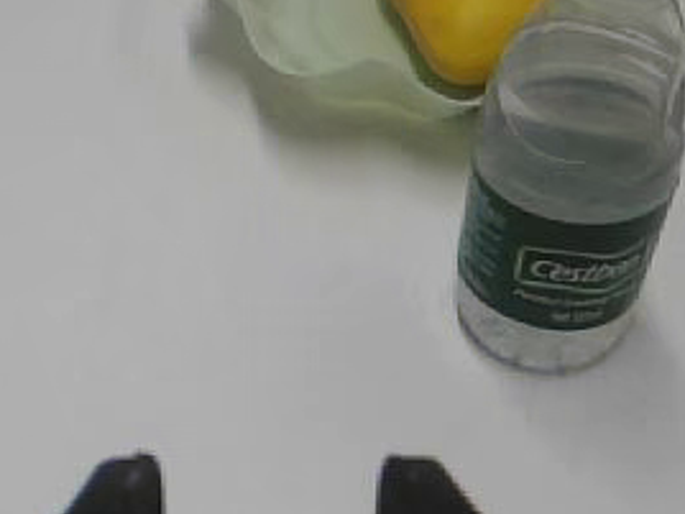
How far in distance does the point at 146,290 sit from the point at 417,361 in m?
0.10

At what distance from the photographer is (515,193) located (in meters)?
0.38

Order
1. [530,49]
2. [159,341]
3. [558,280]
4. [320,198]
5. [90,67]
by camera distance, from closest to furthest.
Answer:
[530,49]
[558,280]
[159,341]
[320,198]
[90,67]

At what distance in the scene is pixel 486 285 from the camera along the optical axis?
41.6 centimetres

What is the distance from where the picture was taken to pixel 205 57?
0.54 metres

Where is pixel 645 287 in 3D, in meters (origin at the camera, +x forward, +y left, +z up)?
(0.468, -0.109, -0.011)

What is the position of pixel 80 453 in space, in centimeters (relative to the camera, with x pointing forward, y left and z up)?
(40.5, 8.5, -6.4)

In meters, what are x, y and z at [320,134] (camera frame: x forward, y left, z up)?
(0.512, 0.009, 0.050)

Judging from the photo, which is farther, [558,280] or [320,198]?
[320,198]

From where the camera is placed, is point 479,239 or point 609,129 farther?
point 479,239

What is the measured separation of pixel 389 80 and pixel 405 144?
0.04 meters

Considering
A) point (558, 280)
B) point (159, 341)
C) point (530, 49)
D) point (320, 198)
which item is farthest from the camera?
point (320, 198)

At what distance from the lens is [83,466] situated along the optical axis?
40.2 cm

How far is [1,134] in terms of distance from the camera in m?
0.50

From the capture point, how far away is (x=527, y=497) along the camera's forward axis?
1.332ft

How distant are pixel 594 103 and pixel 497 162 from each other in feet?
0.12

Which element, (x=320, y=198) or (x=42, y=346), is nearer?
(x=42, y=346)

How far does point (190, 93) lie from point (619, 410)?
0.22m

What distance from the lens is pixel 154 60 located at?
0.54 m

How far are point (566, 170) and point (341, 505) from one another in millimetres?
125

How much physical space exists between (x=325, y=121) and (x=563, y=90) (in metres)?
0.17

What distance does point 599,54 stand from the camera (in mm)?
349

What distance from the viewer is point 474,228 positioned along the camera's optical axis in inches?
16.10
